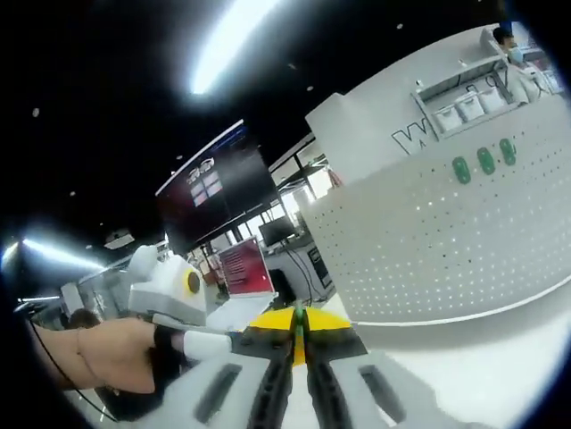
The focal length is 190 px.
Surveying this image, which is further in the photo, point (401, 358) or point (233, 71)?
point (233, 71)

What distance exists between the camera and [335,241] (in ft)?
1.438

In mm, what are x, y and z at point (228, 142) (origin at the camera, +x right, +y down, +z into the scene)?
(-258, -292, 639)

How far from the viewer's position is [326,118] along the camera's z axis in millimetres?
2709

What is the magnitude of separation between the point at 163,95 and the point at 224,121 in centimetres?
109.6

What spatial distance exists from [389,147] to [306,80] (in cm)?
151.5

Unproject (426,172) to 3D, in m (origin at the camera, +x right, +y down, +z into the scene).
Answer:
(0.216, -0.080, 0.256)

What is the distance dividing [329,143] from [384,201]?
2.792 meters

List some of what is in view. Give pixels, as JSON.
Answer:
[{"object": "mostly hidden green hook", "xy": [299, 323]}]

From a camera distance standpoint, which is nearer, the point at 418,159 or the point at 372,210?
the point at 418,159

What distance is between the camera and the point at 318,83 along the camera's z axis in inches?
86.45

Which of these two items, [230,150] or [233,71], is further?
[233,71]

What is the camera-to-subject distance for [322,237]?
459 mm

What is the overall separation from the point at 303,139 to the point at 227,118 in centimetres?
196.5

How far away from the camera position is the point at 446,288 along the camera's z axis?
0.905ft

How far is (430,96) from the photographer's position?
150.1cm

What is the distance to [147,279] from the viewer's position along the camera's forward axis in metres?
0.126

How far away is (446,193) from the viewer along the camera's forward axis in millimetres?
241
